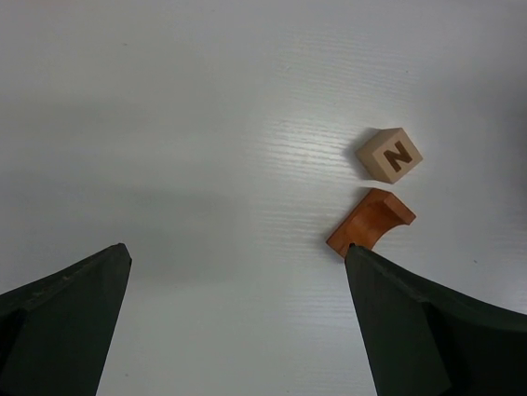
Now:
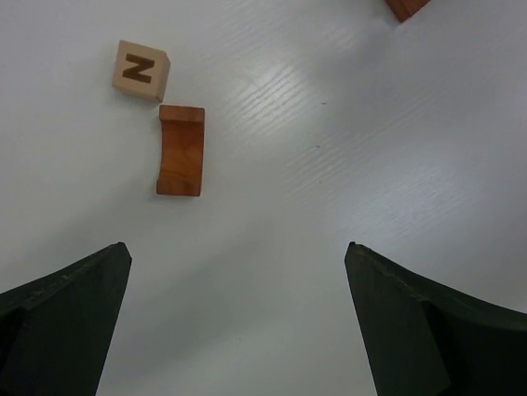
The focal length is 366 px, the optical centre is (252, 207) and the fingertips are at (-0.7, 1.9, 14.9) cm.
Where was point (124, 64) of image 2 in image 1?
[390, 146]
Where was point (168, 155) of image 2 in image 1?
[355, 223]
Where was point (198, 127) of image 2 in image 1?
[397, 223]
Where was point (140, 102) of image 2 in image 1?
[360, 170]
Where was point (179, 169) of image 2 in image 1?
[355, 238]
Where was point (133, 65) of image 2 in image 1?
[396, 151]
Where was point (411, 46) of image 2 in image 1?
out of view
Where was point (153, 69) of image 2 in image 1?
[406, 164]
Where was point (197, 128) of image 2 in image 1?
[395, 223]
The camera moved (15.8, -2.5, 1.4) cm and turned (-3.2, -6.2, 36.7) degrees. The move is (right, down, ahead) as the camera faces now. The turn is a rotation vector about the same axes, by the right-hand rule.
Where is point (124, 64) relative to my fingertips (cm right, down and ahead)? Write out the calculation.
Same point in image 1: (390, 146)
Lens distortion: small
Corrected for the turn = (390, 146) rotated by (3.2, 6.2, -36.7) degrees = (362, 36)
Parallax in x = 362 − 124 = 238 px
Pixels from centre = 362 − 252 = 110 px
Depth = (focal length × move right − pixels from centre × move ahead) ÷ parallax = (366 × 15.8 − 110 × 1.4) ÷ 238 = (5782.8 − 154) ÷ 238 = 5628.8 ÷ 238 = 23.7 cm
Right of the camera = (x − centre x) × depth ÷ focal length = (124 − 252) × 23.7 ÷ 366 = -8.3 cm
Down from the camera = (y − centre y) × depth ÷ focal length = (64 − 207) × 23.7 ÷ 366 = -9.3 cm
From the fingertips = (right, down, depth) − fingertips = (-8.3, -9.3, 23.7) − (-0.7, 1.9, 14.9) = (-7.6, -11.2, 8.8) cm
Between the fingers? no
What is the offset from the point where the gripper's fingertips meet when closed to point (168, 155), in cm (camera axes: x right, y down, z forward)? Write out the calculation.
Same point in image 1: (355, 223)
Lens distortion: small
Corrected for the turn = (355, 223) rotated by (3.2, 6.2, -36.7) degrees = (379, 124)
Parallax in x = 379 − 168 = 211 px
Pixels from centre = 379 − 252 = 127 px
Depth = (focal length × move right − pixels from centre × move ahead) ÷ parallax = (366 × 15.8 − 127 × 1.4) ÷ 211 = (5782.8 − 177.8) ÷ 211 = 5605 ÷ 211 = 26.6 cm
Right of the camera = (x − centre x) × depth ÷ focal length = (168 − 252) × 26.6 ÷ 366 = -6.1 cm
Down from the camera = (y − centre y) × depth ÷ focal length = (155 − 207) × 26.6 ÷ 366 = -3.8 cm
From the fingertips = (right, down, depth) − fingertips = (-6.1, -3.8, 26.6) − (-0.7, 1.9, 14.9) = (-5.4, -5.7, 11.7) cm
Between the fingers? no
